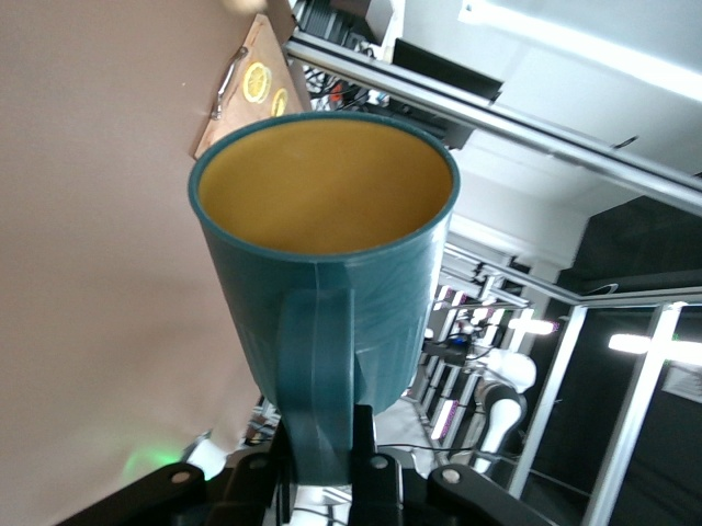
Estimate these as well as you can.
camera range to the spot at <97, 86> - 40.3 centimetres
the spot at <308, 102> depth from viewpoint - 98.0 centimetres
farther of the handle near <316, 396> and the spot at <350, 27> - the spot at <350, 27>
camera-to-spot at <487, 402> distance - 97.6 centimetres
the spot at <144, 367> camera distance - 71.5 centimetres
